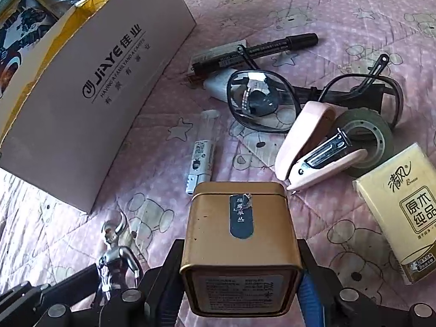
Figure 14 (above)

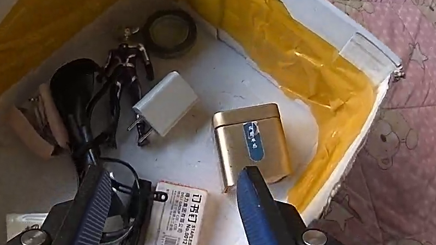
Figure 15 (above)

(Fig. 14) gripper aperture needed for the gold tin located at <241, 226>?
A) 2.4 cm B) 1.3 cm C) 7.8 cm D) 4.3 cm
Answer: D) 4.3 cm
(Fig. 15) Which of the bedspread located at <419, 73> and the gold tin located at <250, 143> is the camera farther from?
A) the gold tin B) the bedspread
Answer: B) the bedspread
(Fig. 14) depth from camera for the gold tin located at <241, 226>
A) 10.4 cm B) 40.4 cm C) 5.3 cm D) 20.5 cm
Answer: A) 10.4 cm
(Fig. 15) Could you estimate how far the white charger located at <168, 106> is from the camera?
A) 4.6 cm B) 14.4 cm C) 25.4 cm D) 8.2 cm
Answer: C) 25.4 cm
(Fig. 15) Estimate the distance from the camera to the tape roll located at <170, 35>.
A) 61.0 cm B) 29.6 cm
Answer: B) 29.6 cm
